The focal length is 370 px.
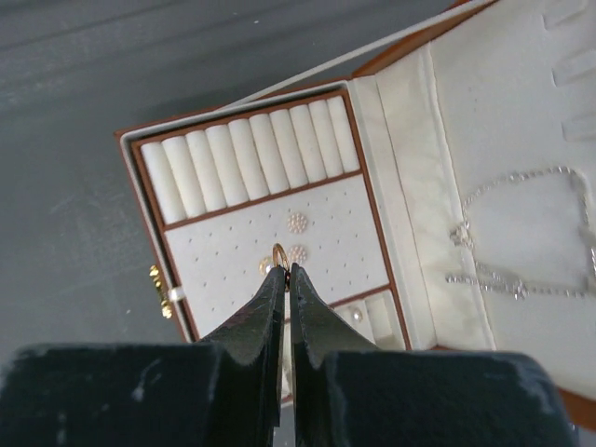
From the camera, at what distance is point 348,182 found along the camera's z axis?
271mm

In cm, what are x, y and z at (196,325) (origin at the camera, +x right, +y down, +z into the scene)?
(-7.2, 7.0, 25.9)

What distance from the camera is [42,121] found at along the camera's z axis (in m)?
0.286

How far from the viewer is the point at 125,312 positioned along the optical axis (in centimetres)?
30.9

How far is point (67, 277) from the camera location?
29.9cm

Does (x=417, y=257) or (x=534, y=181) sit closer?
(x=534, y=181)

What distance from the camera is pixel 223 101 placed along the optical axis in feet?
1.016

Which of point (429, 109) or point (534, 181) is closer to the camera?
point (534, 181)

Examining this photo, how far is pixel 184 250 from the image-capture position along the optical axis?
0.253 metres

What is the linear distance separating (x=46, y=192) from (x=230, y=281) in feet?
0.562

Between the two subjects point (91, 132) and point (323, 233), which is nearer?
point (323, 233)

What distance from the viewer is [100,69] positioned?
0.291 meters

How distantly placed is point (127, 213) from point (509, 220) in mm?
282

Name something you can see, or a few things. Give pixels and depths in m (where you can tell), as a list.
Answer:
- necklace (511, 286)
- small gold ring (280, 254)
- padded rolls (244, 155): 0.257 m

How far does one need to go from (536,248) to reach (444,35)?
13.2 cm

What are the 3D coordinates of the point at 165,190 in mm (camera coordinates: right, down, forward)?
(-91, -25, 249)

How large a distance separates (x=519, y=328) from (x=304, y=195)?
0.165 m

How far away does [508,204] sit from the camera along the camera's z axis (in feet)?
0.682
